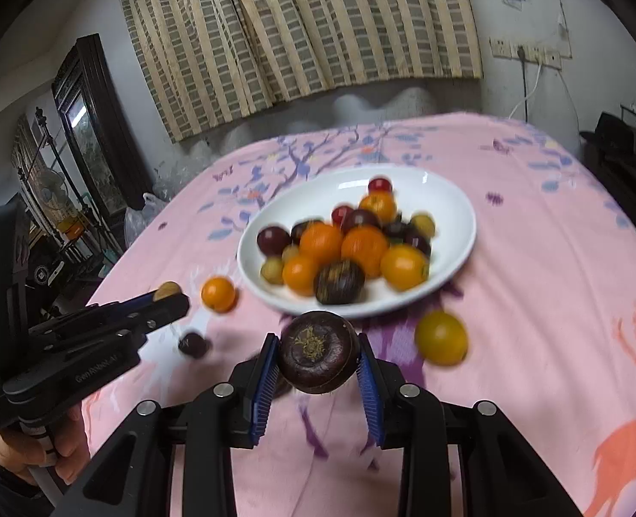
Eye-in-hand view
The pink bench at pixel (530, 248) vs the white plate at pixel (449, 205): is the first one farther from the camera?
no
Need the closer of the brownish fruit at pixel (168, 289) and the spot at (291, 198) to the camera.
the brownish fruit at pixel (168, 289)
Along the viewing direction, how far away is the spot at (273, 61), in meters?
roughly 0.726 meters
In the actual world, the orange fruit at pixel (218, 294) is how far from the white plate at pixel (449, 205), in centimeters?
roughly 26.7 centimeters
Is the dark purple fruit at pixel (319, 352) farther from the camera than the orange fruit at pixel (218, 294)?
no
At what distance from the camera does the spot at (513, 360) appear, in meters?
roughly 0.141 meters
